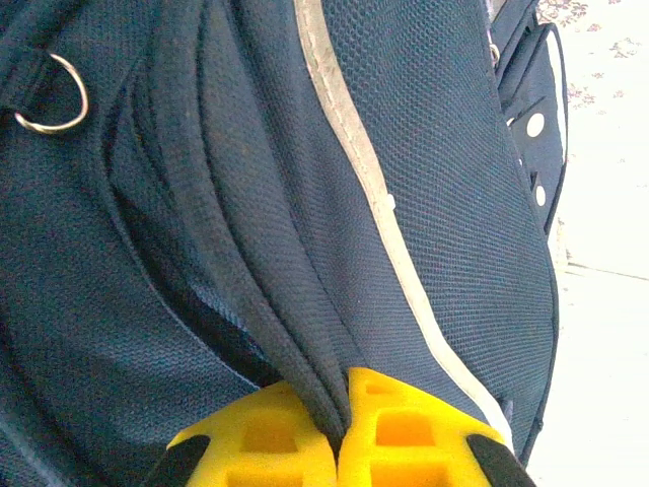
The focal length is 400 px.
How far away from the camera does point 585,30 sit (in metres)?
0.410

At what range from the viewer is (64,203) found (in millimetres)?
89

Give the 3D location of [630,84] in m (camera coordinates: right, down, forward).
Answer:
(0.339, -0.174, 0.432)

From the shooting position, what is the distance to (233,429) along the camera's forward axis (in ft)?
0.215

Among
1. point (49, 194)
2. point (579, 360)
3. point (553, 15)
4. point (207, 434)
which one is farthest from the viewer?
point (579, 360)

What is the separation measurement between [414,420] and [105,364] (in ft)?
0.229

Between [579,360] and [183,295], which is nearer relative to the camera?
[183,295]

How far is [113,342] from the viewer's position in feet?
0.298

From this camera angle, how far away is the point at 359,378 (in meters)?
0.084

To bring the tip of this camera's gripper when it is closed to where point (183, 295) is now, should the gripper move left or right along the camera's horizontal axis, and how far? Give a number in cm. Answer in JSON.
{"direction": "left", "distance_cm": 3.3}

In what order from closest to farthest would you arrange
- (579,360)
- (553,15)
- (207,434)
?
(207,434) → (553,15) → (579,360)

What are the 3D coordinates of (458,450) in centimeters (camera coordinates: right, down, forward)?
(2.0, 3.1, 5.9)

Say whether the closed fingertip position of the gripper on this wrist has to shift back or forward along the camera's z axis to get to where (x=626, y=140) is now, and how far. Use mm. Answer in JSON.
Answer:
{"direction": "forward", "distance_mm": 399}

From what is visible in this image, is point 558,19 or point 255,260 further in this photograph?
point 558,19

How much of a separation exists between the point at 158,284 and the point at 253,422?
0.039m

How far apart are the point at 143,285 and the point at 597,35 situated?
20.05 inches

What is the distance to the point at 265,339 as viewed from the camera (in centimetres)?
6.9

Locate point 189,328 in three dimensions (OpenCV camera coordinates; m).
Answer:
(-0.031, 0.019, 0.091)

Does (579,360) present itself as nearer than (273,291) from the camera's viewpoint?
No

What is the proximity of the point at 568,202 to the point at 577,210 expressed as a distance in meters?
0.023

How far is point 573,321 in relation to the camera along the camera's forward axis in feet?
2.508

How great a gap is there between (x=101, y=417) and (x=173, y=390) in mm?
18

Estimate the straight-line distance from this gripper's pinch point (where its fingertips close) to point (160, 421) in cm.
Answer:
4.2

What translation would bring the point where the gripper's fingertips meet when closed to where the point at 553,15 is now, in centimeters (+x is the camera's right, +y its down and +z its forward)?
(24.0, -27.3, 31.9)

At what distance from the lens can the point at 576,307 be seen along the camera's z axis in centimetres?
76.4

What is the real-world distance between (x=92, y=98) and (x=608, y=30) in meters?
0.499

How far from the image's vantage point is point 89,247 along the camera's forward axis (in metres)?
0.089
